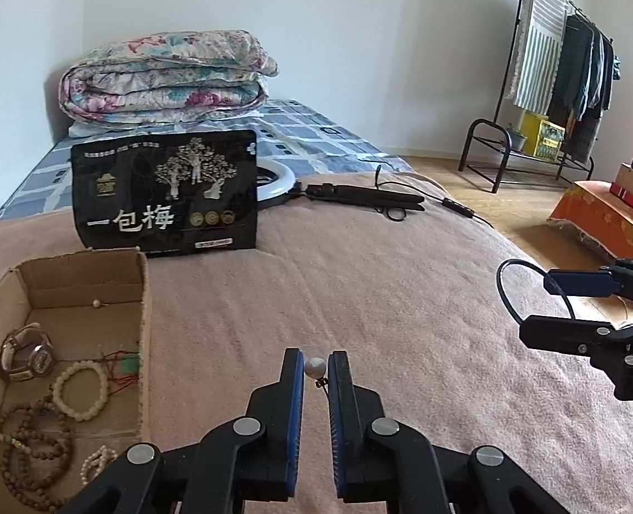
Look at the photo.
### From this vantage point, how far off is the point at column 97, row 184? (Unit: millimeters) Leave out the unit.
342

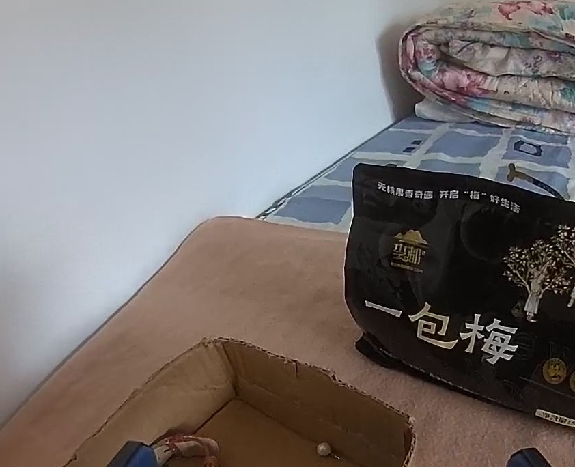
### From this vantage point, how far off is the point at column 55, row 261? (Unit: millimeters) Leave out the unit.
407

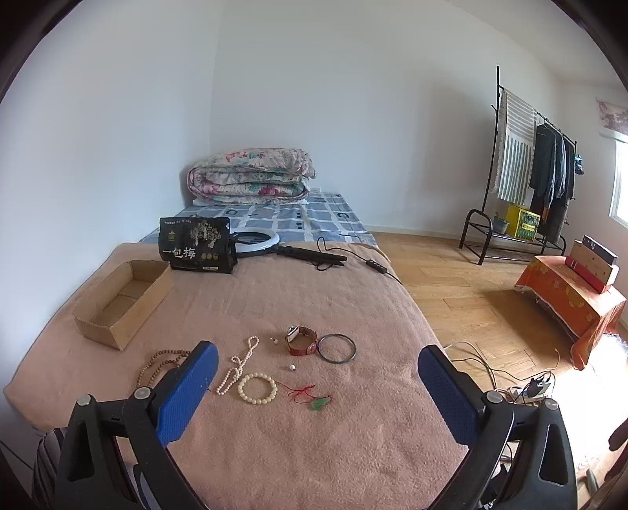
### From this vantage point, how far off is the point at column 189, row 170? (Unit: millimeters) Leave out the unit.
1163

